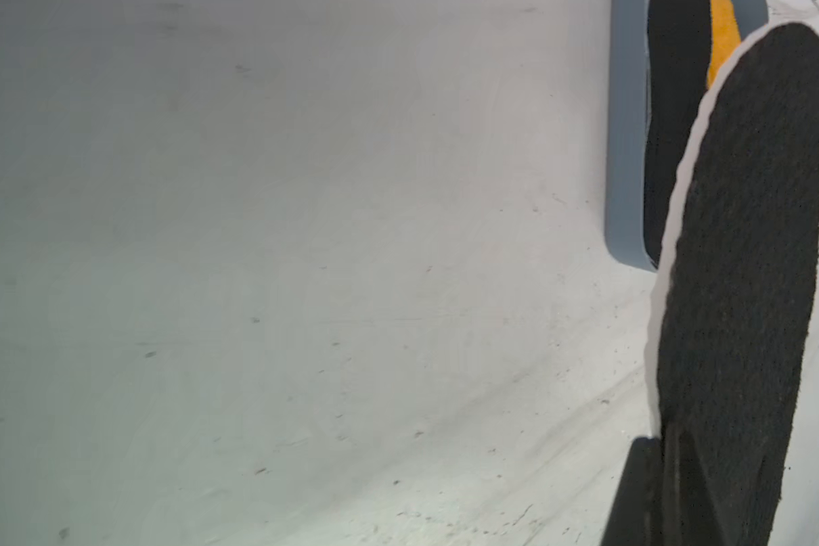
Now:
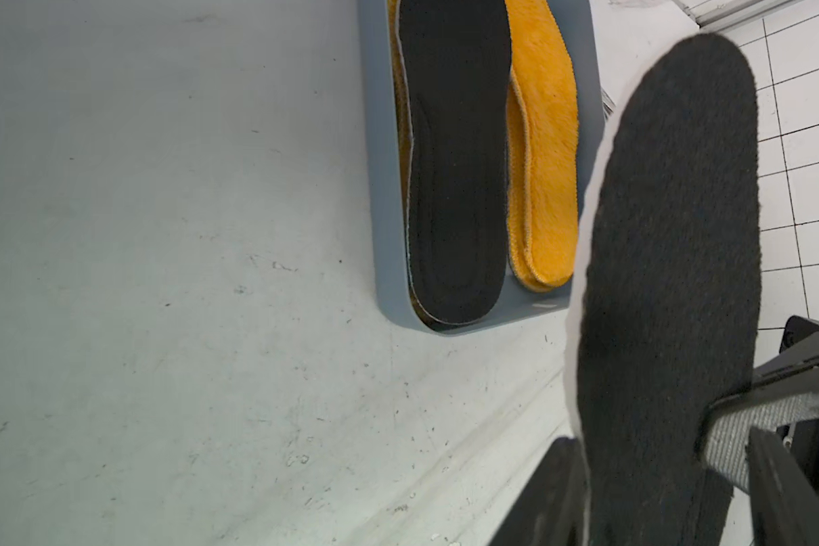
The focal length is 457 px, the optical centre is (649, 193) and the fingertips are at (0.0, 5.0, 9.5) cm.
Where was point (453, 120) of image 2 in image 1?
[671, 104]
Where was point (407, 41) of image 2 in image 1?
[650, 38]
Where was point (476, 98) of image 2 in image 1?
[686, 88]
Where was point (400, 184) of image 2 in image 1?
[643, 150]
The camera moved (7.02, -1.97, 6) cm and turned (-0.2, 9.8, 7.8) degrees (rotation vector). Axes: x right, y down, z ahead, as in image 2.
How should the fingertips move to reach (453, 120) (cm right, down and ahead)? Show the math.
Same point in image 1: (671, 104)
Lens distortion: small
Corrected for the turn = (671, 104) rotated by (0.2, -9.8, -7.8) degrees = (580, 105)
Shift in x = 580 - 453 = 127 px
Pixels from centre = 580 - 649 = -69 px
Depth = (focal length · move right - pixels from centre · move ahead) / shift = (457 · 7.02 - (-69) · 6) / 127 = (3208.14 - (-414)) / 127 = 3622.14 / 127 = 28.5 cm
Right of the camera ≈ -12.3 cm
Down from the camera ≈ -4.3 cm
From the fingertips = (right, down, depth) - fingertips = (-12.3, -4.3, 28.5) - (0.0, 5.0, 9.5) = (-12.3, -9.3, 19.0) cm
If I closed now, would that point be between the fingertips? no
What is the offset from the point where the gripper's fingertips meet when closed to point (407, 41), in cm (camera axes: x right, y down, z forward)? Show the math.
Same point in image 1: (650, 38)
Lens distortion: small
Corrected for the turn = (650, 38) rotated by (0.2, -9.8, -7.8) degrees = (550, 40)
Shift in x = 550 - 407 = 143 px
Pixels from centre = 550 - 649 = -99 px
Depth = (focal length · move right - pixels from centre · move ahead) / shift = (457 · 7.02 - (-99) · 6) / 143 = (3208.14 - (-594)) / 143 = 3802.14 / 143 = 26.6 cm
Right of the camera ≈ -14.2 cm
Down from the camera ≈ -8.3 cm
From the fingertips = (right, down, depth) - fingertips = (-14.2, -8.3, 26.6) - (0.0, 5.0, 9.5) = (-14.2, -13.3, 17.1) cm
If I closed now, would that point be between the fingertips? no
